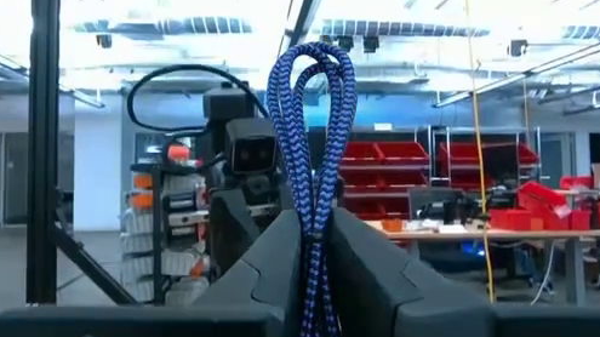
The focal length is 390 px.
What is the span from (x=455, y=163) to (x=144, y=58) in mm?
3715

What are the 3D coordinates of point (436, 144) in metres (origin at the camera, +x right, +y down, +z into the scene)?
(1.469, -0.259, 4.343)

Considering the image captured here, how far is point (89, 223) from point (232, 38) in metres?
2.772

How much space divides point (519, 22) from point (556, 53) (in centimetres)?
90.8

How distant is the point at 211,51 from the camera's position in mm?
4737

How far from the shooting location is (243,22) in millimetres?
4310

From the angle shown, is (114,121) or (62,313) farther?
(114,121)

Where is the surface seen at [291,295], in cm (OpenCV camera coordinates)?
(-0.2, 2.2, 6.8)

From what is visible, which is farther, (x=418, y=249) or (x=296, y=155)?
(x=418, y=249)

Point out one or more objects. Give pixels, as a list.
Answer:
- purple-blue USB-C cable (310, 120)

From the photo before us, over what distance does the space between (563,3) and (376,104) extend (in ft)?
7.222

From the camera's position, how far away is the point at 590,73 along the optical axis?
5.255 meters

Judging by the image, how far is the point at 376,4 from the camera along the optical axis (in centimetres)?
419.3

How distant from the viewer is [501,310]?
3.7 centimetres

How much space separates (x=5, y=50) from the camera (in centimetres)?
413.0

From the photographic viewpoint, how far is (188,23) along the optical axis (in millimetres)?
4215

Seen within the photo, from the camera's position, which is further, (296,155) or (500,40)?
(500,40)

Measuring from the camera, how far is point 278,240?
0.274 feet
